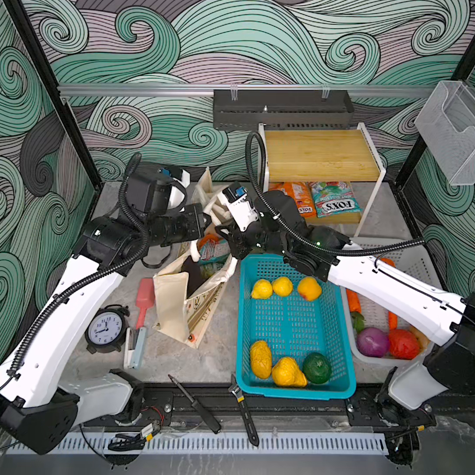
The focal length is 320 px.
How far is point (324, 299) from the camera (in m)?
0.895
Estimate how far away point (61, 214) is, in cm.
103.4
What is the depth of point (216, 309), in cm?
90.8
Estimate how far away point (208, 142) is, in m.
1.146
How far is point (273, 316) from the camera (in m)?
0.896
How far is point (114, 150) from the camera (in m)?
1.166
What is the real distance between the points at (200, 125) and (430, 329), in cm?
88.5
